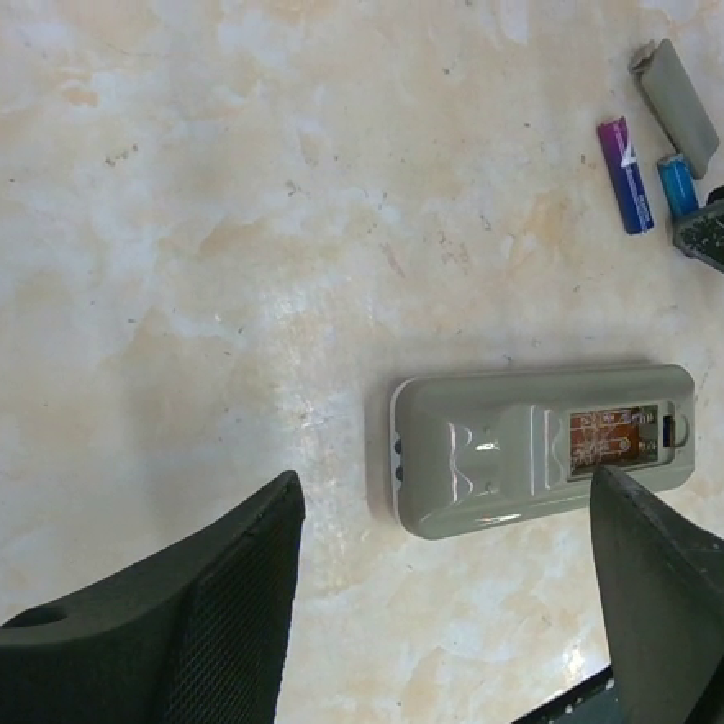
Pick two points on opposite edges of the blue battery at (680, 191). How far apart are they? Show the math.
Actual size ≈ 2.4 cm
Endpoints: (669, 156), (688, 213)
Size in pixels = √((688 - 669)² + (213 - 156)²) = 60 px
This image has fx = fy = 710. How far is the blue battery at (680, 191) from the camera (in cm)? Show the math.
Distance from the camera = focal length × actual size / size in pixels = 710 × 2.4 / 60 = 28.4 cm
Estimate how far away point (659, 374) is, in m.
0.265
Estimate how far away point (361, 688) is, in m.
0.220
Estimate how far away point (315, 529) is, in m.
0.209
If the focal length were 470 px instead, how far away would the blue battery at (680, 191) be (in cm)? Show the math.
Distance from the camera = focal length × actual size / size in pixels = 470 × 2.4 / 60 = 18.8 cm
